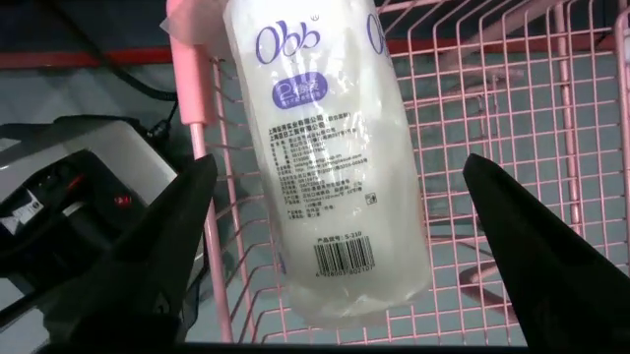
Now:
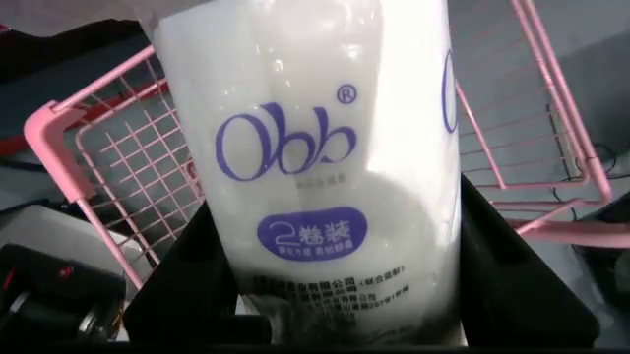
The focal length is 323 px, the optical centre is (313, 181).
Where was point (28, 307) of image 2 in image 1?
[77, 216]
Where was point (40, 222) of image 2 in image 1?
[122, 141]
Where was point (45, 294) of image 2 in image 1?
[96, 213]
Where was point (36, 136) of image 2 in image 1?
[178, 16]
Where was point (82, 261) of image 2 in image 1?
[142, 196]
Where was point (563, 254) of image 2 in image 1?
out of view
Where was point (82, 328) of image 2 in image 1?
hidden
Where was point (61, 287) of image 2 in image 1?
[112, 213]
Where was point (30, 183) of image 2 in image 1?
[130, 99]
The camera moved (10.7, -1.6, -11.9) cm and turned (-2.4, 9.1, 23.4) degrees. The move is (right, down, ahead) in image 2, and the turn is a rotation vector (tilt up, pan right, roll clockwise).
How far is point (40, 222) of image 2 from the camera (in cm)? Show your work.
Same point in image 1: (122, 141)
Lens distortion: small
Without the rotation = (122, 141) rotated by (2.4, -9.1, -23.4) degrees = (43, 222)
Parallax in x = 43 - 40 = 3 px, too small to triangulate
Estimated depth ≈ 69.1 cm
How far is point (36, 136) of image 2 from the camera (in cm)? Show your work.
Same point in image 1: (178, 16)
Lens distortion: small
Without the rotation = (178, 16) rotated by (2.4, -9.1, -23.4) degrees = (44, 68)
Parallax in y = 68 - 136 = -68 px
Pixels from centre = 68 - 181 = -113 px
Depth = (focal length * move down - pixels from centre * move ahead) / parallax = (323 * (-1.6) - (-113) * (-11.9)) / (-68) = (-516.8 - 1344.7) / (-68) = -1861.5 / (-68) = 27.4 cm
